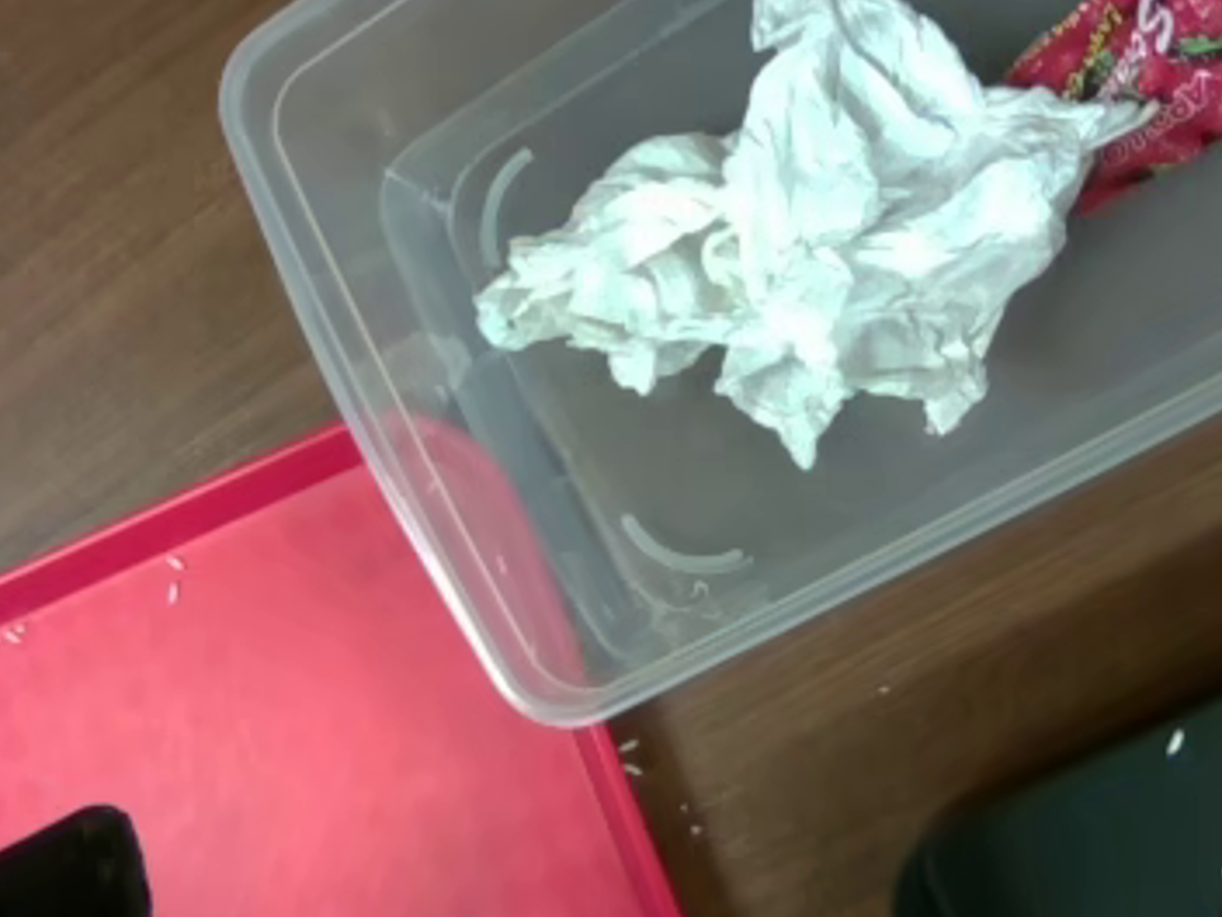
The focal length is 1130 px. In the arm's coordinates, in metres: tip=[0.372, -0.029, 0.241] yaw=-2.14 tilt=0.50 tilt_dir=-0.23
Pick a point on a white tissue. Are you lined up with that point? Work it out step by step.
White tissue: at (821, 244)
Where the gripper would land: (833, 604)
Offset right in the picture ≈ -0.002 m
Offset up in the picture ≈ 0.100 m
Picture right, in the arm's axes = (cos(yaw), sin(yaw)) = (cos(-2.14), sin(-2.14)) = (-0.539, -0.842)
Picture up, in the arm's axes = (-sin(yaw), cos(yaw)) = (0.842, -0.539)
Move = offset right × picture right + offset up × picture up = -0.002 × (-0.539, -0.842) + 0.100 × (0.842, -0.539) = (0.085, -0.052) m
Target = tip + move = (0.372, -0.029) + (0.085, -0.052) = (0.457, -0.081) m
Length of the move = √(0.085² + (-0.052)²) = 0.100 m
Lined up (within 0.02 m)? 0.100 ≥ 0.02, so no
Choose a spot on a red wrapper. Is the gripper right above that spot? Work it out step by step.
Red wrapper: at (1154, 43)
Where the gripper would land: (833, 604)
Offset right in the picture ≈ 0.088 m
Offset up in the picture ≈ 0.157 m
Picture right, in the arm's axes = (cos(yaw), sin(yaw)) = (cos(-2.14), sin(-2.14)) = (-0.539, -0.842)
Picture up, in the arm's axes = (-sin(yaw), cos(yaw)) = (0.842, -0.539)
Move = offset right × picture right + offset up × picture up = 0.088 × (-0.539, -0.842) + 0.157 × (0.842, -0.539) = (0.085, -0.159) m
Target = tip + move = (0.372, -0.029) + (0.085, -0.159) = (0.457, -0.188) m
Length of the move = √(0.085² + (-0.159)²) = 0.180 m
Lined up (within 0.02 m)? 0.180 ≥ 0.02, so no
